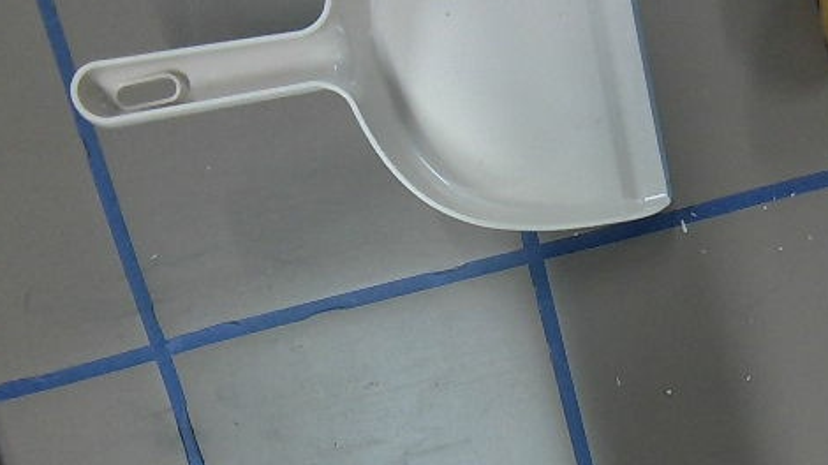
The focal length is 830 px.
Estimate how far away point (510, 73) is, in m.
0.48
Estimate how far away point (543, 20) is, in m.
0.47
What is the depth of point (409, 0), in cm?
47.2
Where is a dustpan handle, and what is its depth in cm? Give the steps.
Location: (152, 87)
Edges: (73, 100), (346, 52)
Apparent span = sqrt((346 - 73)**2 + (100 - 52)**2) = 277 px
Actual span ~ 13.3 cm
Depth = focal length * actual span / apparent span = 830 * 13.3 / 277 = 39.9 cm
